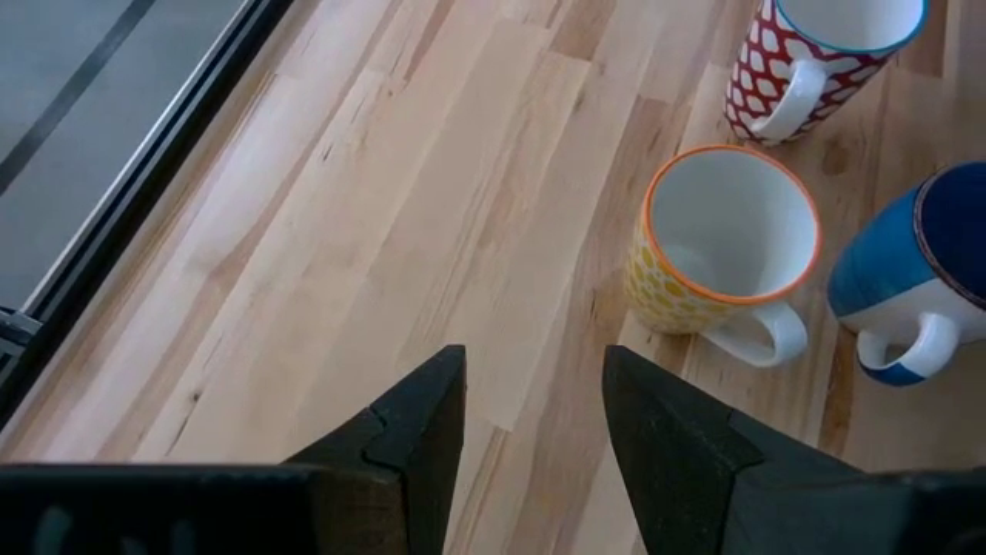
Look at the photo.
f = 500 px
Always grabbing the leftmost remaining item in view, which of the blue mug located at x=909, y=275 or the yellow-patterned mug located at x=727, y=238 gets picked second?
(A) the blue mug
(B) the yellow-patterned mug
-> A
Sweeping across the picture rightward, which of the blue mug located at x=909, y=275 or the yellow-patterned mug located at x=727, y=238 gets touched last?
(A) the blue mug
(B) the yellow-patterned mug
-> A
